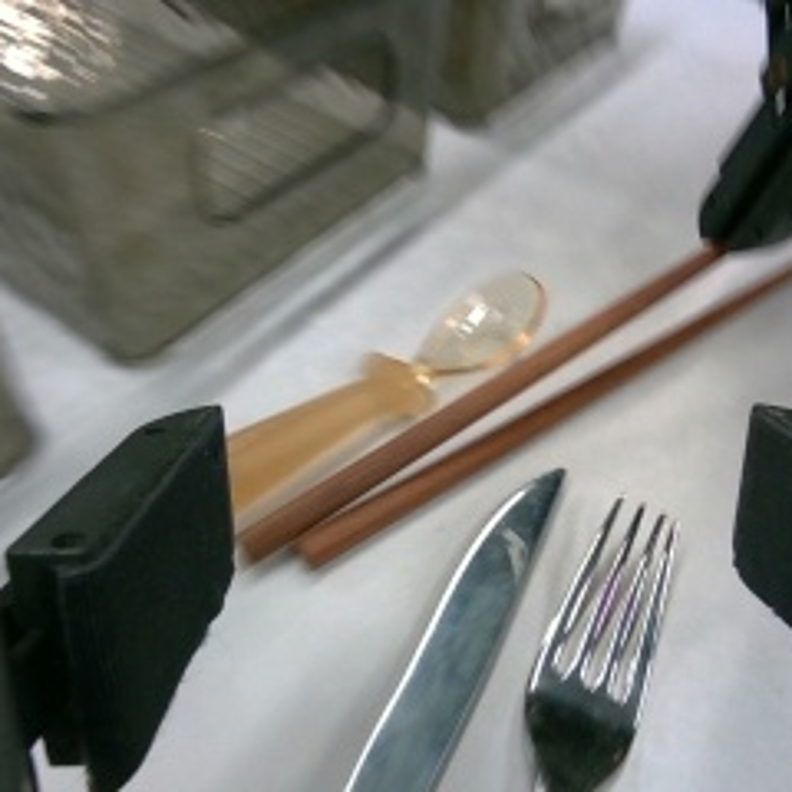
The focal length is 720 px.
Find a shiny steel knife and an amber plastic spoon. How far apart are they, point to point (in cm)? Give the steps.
Shiny steel knife: at (466, 635), depth: about 16.0 cm
Amber plastic spoon: at (391, 397), depth: about 19.6 cm
Difference across the image: about 5.6 cm
Depth difference = 19.6 - 16.0 = 3.6 cm
Total distance = sqrt(difference across the image^2 + depth difference^2) = sqrt(5.6^2 + 3.6^2) = 6.7 cm
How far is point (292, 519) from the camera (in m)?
0.17
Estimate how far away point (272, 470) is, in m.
0.17
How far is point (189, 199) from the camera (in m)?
0.18
